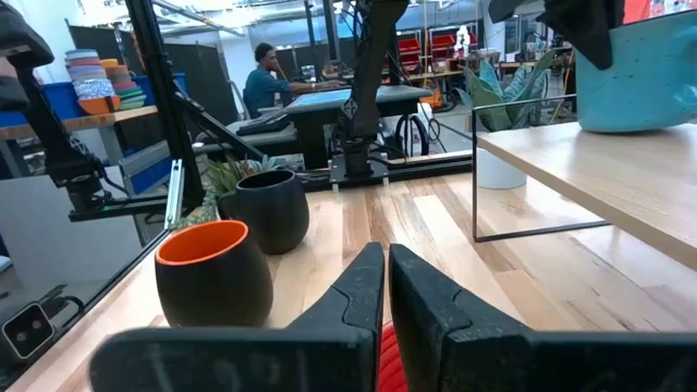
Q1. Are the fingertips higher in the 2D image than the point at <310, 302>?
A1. Yes

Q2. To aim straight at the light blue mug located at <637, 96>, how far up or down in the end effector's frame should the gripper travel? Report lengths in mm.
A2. Up by 31 millimeters

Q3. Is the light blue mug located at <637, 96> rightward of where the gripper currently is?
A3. Yes

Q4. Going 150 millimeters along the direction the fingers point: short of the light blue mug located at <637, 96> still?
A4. Yes

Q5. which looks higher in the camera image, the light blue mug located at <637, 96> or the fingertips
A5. The light blue mug located at <637, 96>

